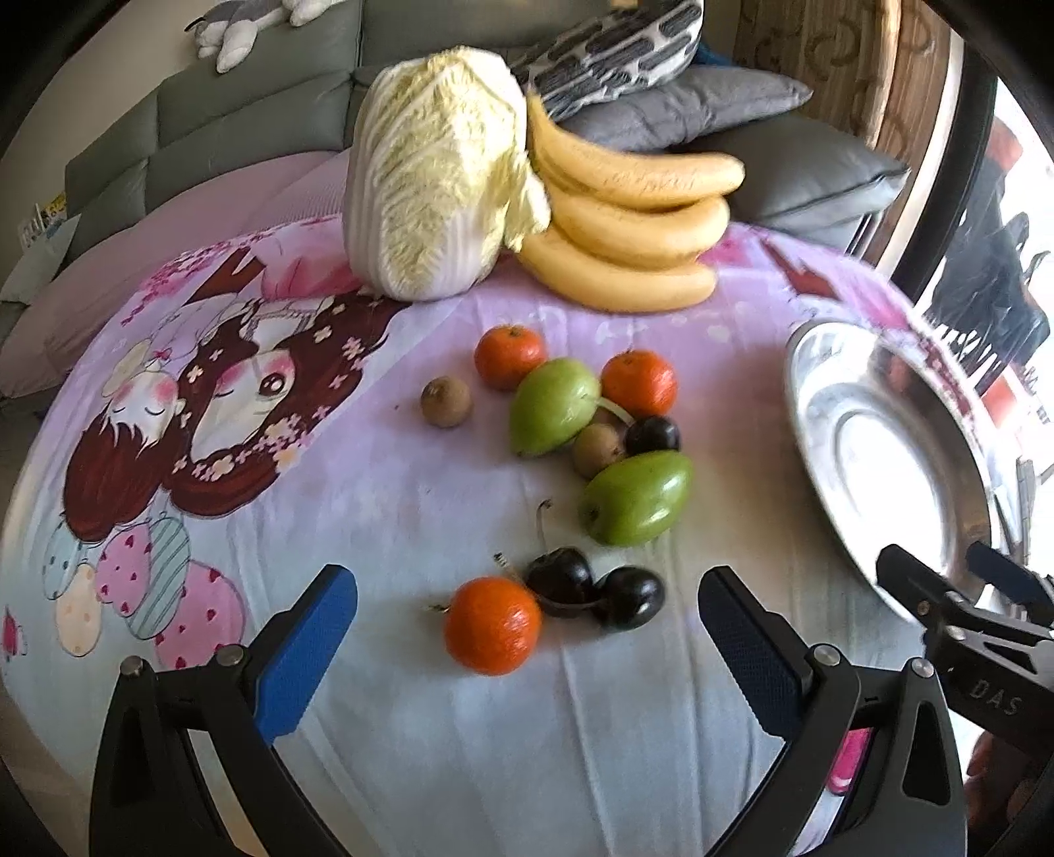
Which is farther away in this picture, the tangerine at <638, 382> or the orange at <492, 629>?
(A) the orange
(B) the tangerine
B

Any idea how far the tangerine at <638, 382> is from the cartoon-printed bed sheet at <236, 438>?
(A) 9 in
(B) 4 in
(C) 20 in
A

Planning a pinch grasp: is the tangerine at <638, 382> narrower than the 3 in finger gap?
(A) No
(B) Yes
B

